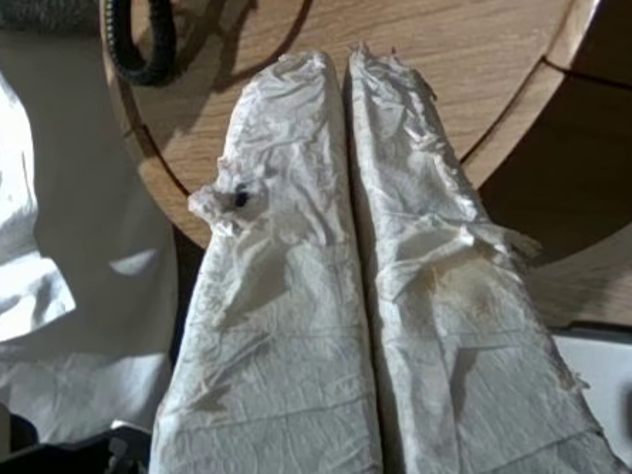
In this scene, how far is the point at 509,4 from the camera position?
373mm

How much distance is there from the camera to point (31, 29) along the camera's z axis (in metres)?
0.864

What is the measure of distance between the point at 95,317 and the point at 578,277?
0.518 m

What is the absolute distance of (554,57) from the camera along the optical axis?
0.357m

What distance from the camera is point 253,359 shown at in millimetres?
80

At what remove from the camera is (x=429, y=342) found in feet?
0.269

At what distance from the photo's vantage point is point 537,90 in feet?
1.193

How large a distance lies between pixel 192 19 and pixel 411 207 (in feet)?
1.548

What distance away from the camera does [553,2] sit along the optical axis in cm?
35.6

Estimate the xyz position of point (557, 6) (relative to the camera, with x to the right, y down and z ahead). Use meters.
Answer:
(0.094, -0.090, 0.355)

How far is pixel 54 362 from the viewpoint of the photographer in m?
0.917

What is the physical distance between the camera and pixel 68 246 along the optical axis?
0.918 meters

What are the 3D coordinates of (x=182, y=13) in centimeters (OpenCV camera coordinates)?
(-8.3, -13.7, 54.8)

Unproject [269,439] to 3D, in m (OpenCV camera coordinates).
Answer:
(-0.004, 0.016, 0.075)
